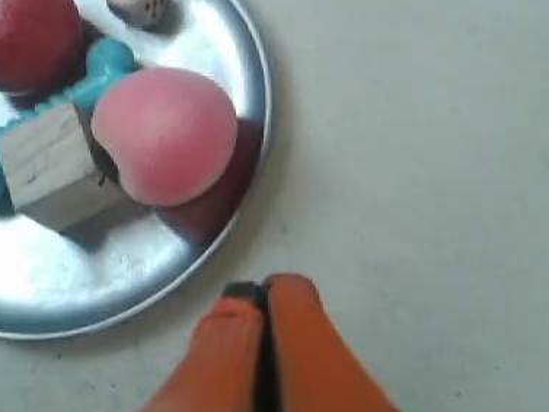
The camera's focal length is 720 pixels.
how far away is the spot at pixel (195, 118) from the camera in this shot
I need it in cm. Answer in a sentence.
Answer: In this image, the depth of the spot at pixel (195, 118) is roughly 38.4 cm.
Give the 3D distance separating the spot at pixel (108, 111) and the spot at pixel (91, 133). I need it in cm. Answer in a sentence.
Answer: The estimated distance from the spot at pixel (91, 133) to the spot at pixel (108, 111) is 3.8 cm.
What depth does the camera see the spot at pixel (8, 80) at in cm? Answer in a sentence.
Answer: In camera coordinates, the spot at pixel (8, 80) has a depth of 43.3 cm.
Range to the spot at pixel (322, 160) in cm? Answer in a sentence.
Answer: From where the picture was taken, the spot at pixel (322, 160) is about 42.7 cm away.
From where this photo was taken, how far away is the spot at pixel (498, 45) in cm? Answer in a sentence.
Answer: The range from the camera to the spot at pixel (498, 45) is 42.3 cm.
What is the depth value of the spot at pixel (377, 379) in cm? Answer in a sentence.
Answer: From the lens, the spot at pixel (377, 379) is about 38.9 cm away.
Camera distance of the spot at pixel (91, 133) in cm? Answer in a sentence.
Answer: Along the camera's viewing axis, the spot at pixel (91, 133) is 41.5 cm out.
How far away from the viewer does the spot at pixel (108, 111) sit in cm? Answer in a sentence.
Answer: The camera sees the spot at pixel (108, 111) at a depth of 38.2 cm.
